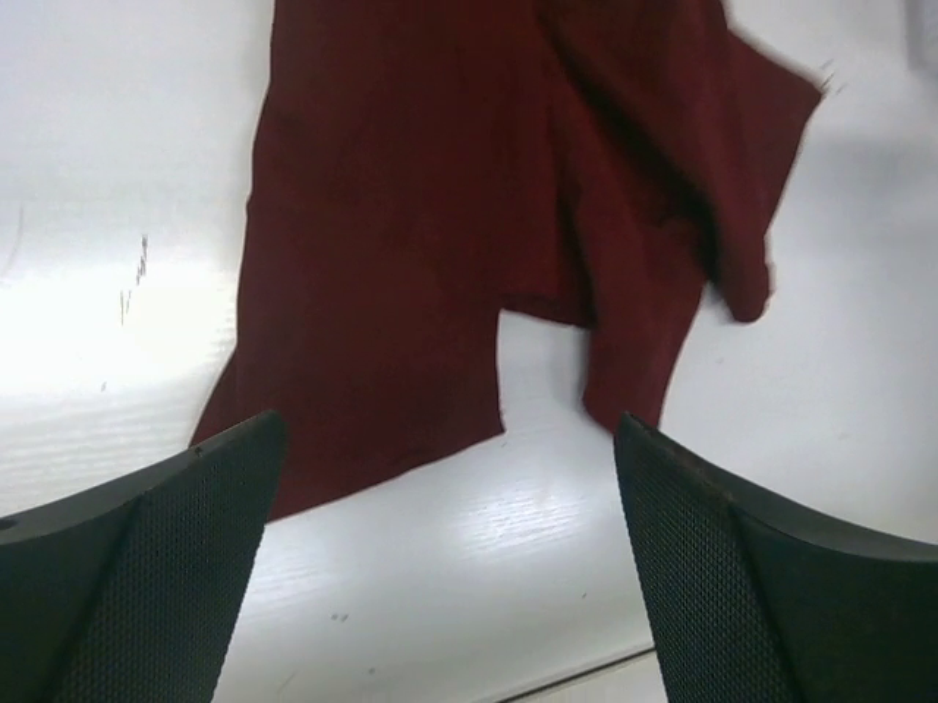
Looking down the gripper's axis, the fingertips are behind the maroon cloth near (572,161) by 226 millimetres.
In this image, the maroon cloth sits on the gripper's right.
